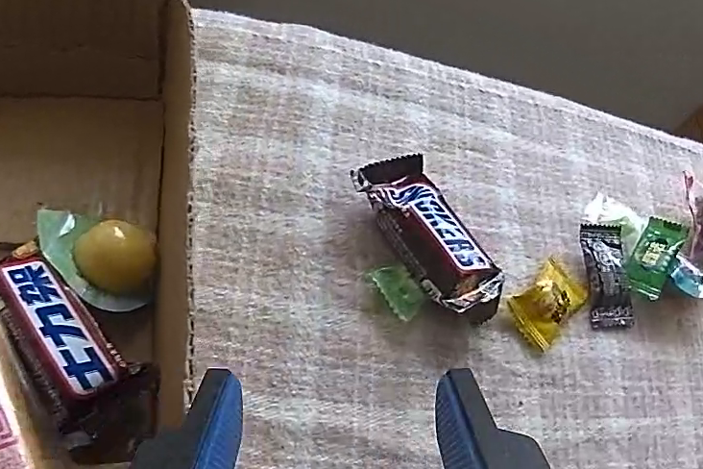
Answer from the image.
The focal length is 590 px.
Q: If I poke the cardboard box at <33, 90> on its right side, will it slide toward the centre of the photo?
A: no
Q: Suppose two copies of the yellow ball sweet slid sideways at the same speed in opposite directions. Which way, right or left, is the one that exits the photo last going?
A: right
Q: Hit the cardboard box at <33, 90> sideways toward the nearest side edge of the frame. Which way is that, right or left?
A: left
